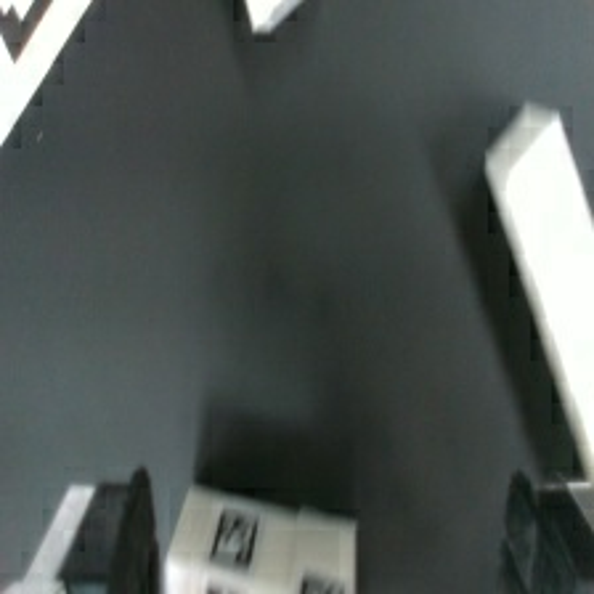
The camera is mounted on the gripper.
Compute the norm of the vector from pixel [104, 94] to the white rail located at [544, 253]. 19.4 cm
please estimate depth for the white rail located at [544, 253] 15.8 cm
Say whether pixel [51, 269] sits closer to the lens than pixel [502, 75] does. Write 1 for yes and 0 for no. 0
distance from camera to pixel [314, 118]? 18.9 cm
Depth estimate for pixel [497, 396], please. 20.0 cm
